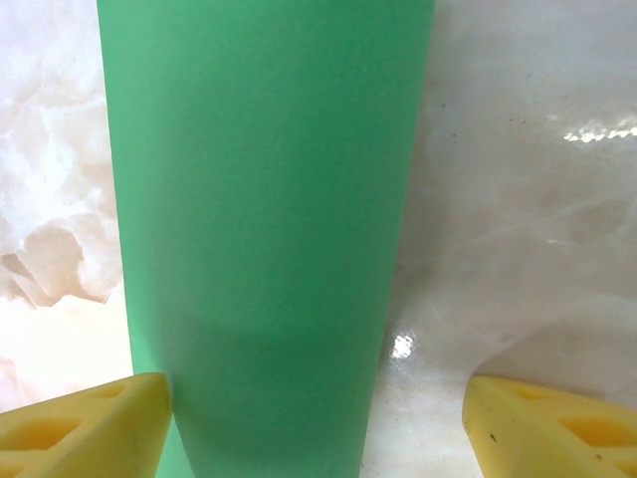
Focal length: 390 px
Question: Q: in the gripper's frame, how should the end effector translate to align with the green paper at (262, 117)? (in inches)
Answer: left 0.4 and up 2.5

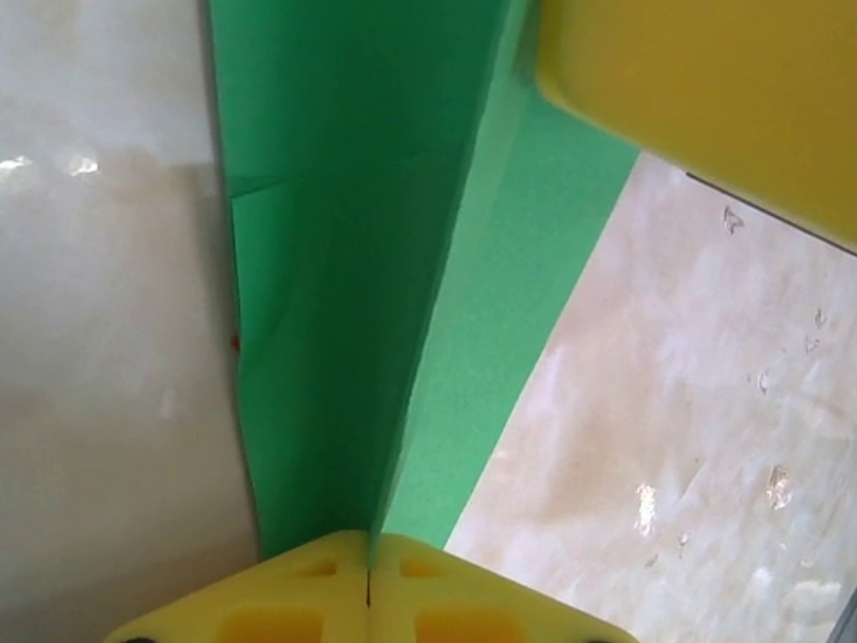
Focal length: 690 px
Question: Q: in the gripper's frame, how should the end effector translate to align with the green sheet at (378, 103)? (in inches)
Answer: right 0.0 and up 2.3

